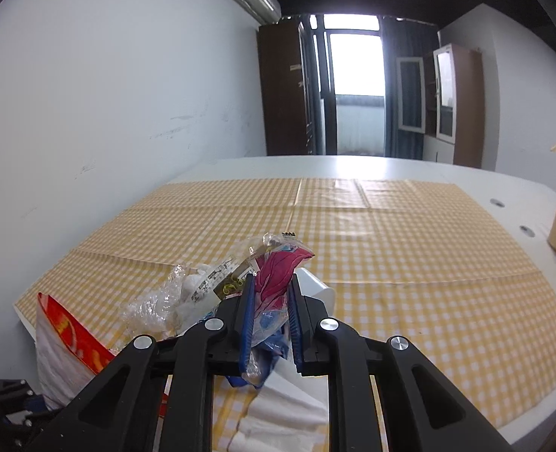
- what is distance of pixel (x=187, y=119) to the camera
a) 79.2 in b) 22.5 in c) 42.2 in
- c
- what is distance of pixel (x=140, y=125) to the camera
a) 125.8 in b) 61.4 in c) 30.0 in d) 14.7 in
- c
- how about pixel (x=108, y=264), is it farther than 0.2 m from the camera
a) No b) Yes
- b
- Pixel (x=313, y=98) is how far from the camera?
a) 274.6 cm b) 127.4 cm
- a
